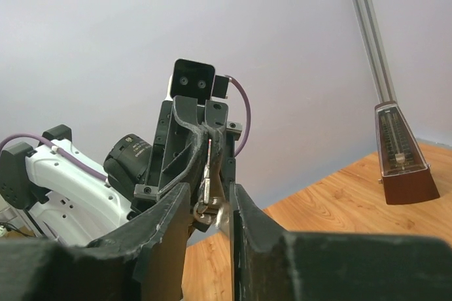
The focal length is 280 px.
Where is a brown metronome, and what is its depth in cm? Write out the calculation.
Pixel: (408, 182)
Edges: (390, 101), (413, 203)
Apparent size = √((413 - 390)² + (203 - 101)²) = 105 px
Actual size ≈ 20.8 cm
Distance = focal length × actual size / apparent size = 280 × 20.8 / 105 = 55.5 cm
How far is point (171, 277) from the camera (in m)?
0.101
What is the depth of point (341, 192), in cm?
69.6
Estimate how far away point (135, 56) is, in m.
0.685
